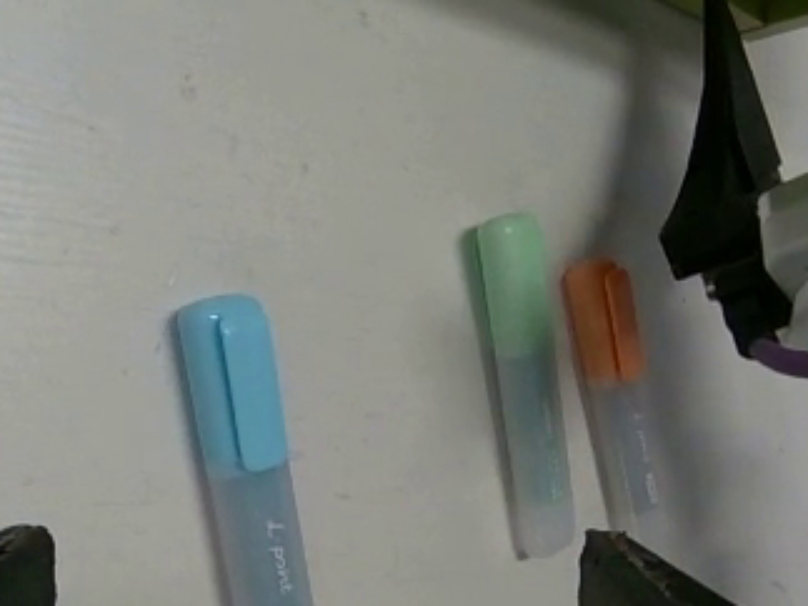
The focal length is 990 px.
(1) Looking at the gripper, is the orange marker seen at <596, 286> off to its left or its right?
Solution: Right, judging by the image.
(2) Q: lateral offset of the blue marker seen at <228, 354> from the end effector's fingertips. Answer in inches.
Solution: Roughly 1.0 in to the left.
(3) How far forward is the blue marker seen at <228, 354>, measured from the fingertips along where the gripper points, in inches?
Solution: Around 3.6 in forward.
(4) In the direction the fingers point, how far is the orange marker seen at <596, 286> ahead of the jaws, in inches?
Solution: About 7.4 in along the axis.
